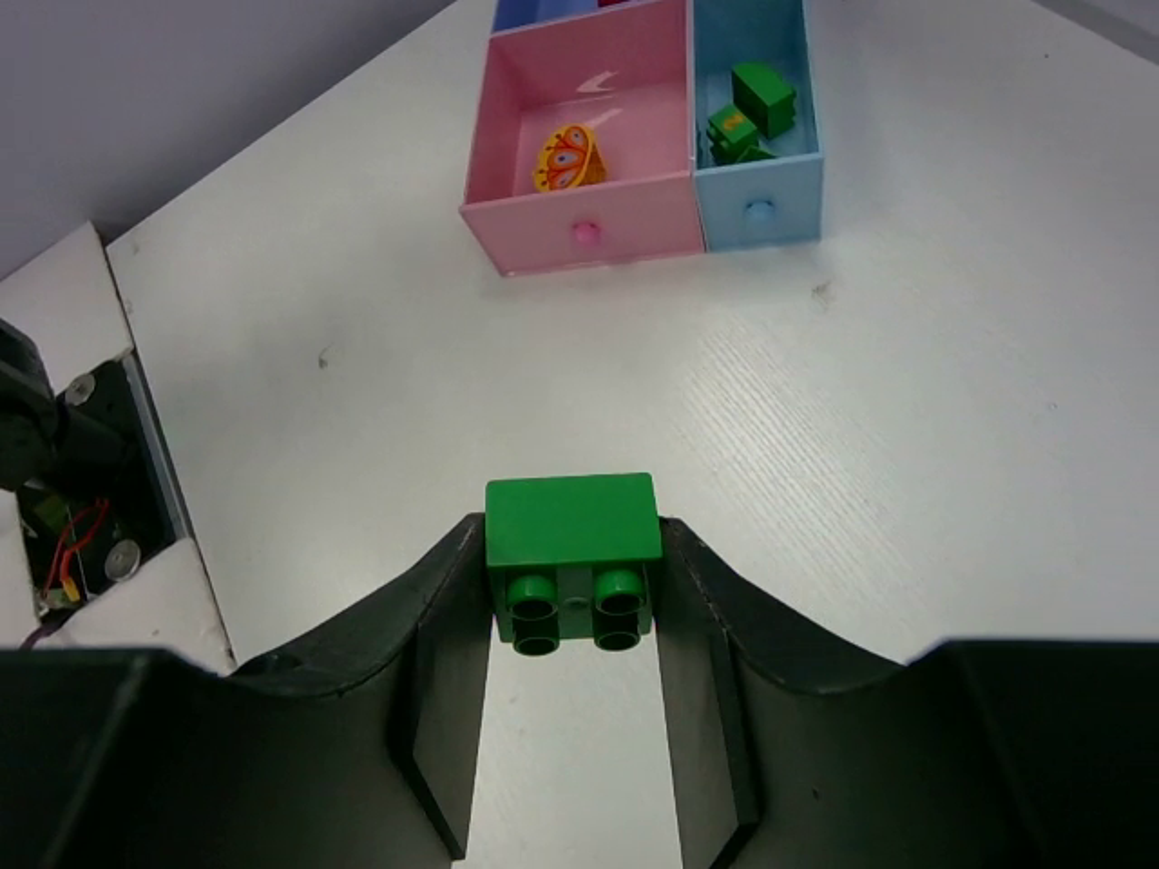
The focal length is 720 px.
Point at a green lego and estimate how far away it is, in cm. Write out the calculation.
Location: (573, 542)
Endpoints: (487, 569), (659, 560)
Apparent size = sqrt((659 - 487)**2 + (569 - 560)**2) = 172 px
True size ~ 3.0 cm
Depth = focal length * true size / apparent size = 720 * 3.0 / 172 = 12.6 cm
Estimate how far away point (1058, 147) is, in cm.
43.8
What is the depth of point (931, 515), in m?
0.372
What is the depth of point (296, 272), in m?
0.582
